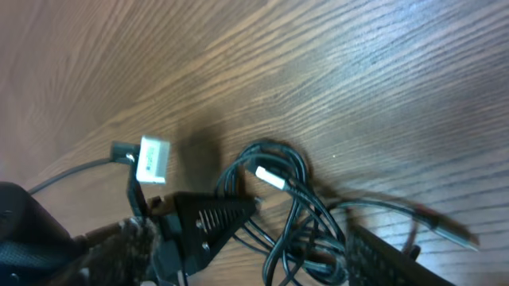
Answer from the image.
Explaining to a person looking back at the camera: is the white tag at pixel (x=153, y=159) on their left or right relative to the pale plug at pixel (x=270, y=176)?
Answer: right
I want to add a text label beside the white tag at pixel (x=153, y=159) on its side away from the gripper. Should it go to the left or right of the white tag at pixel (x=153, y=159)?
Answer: left
